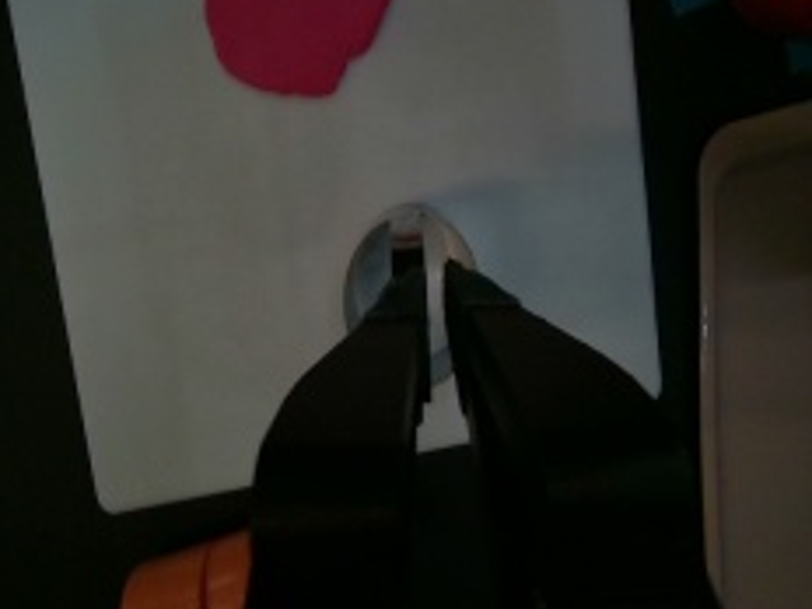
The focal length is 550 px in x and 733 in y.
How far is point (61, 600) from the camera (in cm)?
26.6
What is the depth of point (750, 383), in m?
0.250
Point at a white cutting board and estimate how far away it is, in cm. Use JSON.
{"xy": [204, 225], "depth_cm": 25.2}
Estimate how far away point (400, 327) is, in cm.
10.7
